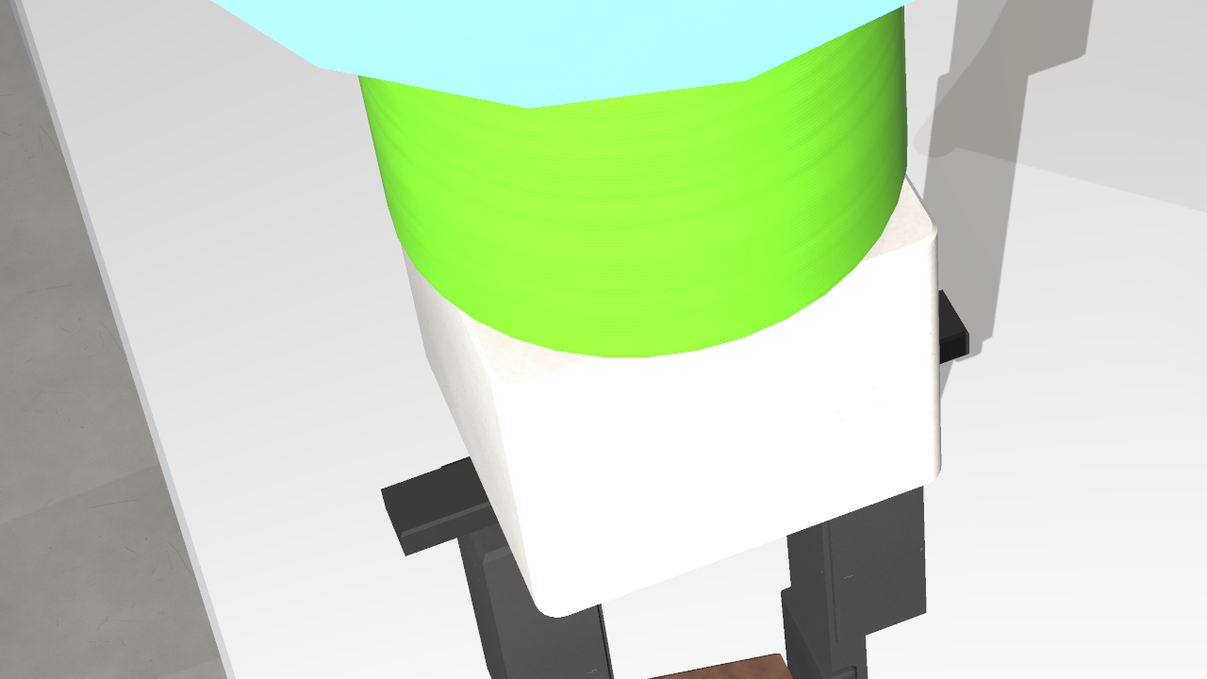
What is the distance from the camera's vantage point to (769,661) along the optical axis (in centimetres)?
56.0

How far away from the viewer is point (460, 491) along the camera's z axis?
1.537 feet

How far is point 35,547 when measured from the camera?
1.675 m

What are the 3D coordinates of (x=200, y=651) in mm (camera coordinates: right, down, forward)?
(-214, 166, 1621)

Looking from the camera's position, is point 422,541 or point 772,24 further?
point 422,541

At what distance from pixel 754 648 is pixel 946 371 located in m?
0.096

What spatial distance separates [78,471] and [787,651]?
3.929ft

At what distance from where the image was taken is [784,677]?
55.8 cm

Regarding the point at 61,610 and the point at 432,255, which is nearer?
the point at 432,255

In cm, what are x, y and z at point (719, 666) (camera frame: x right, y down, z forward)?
(2.1, 6.0, 55.7)

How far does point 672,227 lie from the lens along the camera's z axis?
15.20 inches

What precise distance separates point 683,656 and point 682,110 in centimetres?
37.8

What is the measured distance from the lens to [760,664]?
0.559 m

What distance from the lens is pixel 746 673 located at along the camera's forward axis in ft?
1.828

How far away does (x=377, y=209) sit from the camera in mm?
835

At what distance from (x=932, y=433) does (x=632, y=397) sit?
0.182 feet

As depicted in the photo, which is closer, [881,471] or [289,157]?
[881,471]

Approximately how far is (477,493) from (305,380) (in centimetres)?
33.7

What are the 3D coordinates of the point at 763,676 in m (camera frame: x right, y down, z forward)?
(0.029, 0.062, 0.557)

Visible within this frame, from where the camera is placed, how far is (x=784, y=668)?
1.836 ft

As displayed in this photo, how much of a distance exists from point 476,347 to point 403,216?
0.020m

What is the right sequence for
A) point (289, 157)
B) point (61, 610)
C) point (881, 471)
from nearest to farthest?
point (881, 471) < point (289, 157) < point (61, 610)

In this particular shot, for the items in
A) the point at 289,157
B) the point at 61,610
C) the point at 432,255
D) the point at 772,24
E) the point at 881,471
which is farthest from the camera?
the point at 61,610
